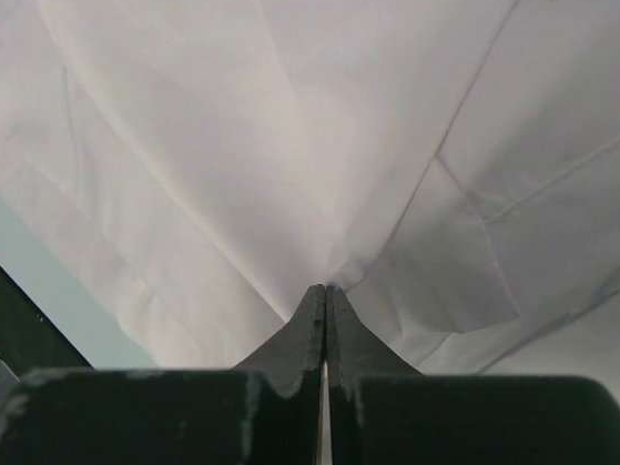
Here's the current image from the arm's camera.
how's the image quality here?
it's a bit soft and grainy, with fairly dim, muted lighting.
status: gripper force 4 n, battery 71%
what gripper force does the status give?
the status gives a gripper force of 4 n.
I wonder if the spot at pixel (427, 138) is further away from the camera than the cloth near (304, 110). Return a boolean.
false
depth from camera for the spot at pixel (481, 330)
Measure in mm.
151
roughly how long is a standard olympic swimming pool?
an olympic swimming pool is 50 metres long.
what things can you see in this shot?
there's a pale, wrinkled piece of fabric, a dark gripper, and a bit of a light surface with a dark green area at the left edge.
The spot at pixel (50, 191) is how far from the camera? Measure in mm.
280
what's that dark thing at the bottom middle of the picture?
it's the robot's gripper, with its two fingers close together.
